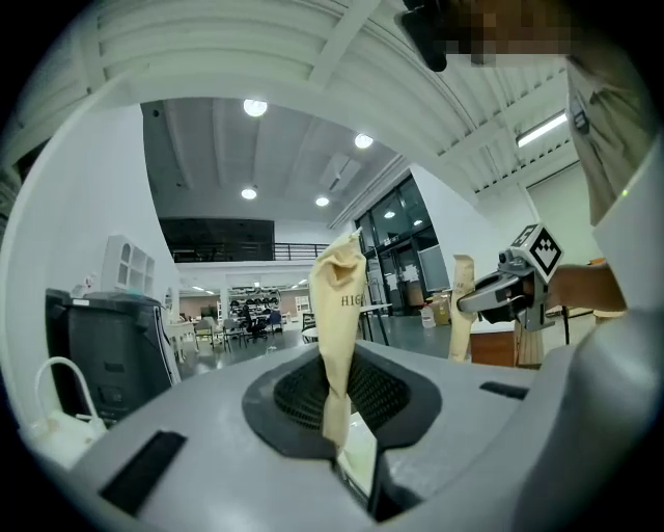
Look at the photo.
how far away is the point at x=295, y=171 from the camera in this shot
Tell me briefly. Close to 5.63 metres.
Of the two, the point at x=312, y=162 and the point at x=215, y=234, which one is farther back? Tell me briefly. The farther one is the point at x=215, y=234.
What distance separates the point at x=348, y=186 from the camera? Tell me briefly. About 6.38 metres from the camera.
Which is farther from the spot the photo was taken from, the point at x=369, y=176 or the point at x=293, y=202? Tell me briefly. The point at x=293, y=202 is the more distant one.
I'm wondering how far the point at x=215, y=234 is from the point at x=348, y=186. Tell me briefly. It comes to 6.59 metres.
From this vantage point, how far off is the point at x=441, y=300? Tell me briefly. Somewhere near 3.22 metres.
